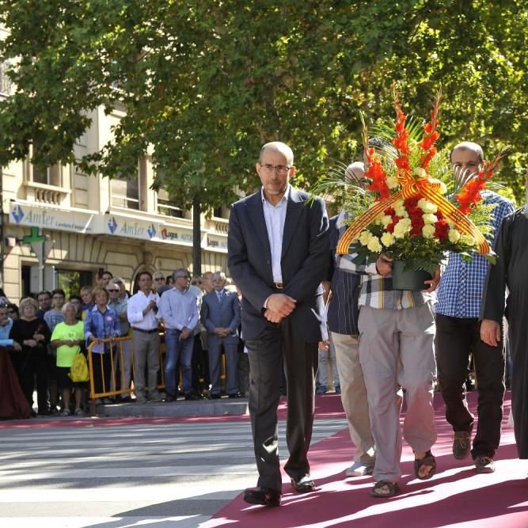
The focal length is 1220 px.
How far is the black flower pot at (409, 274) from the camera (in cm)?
776.6
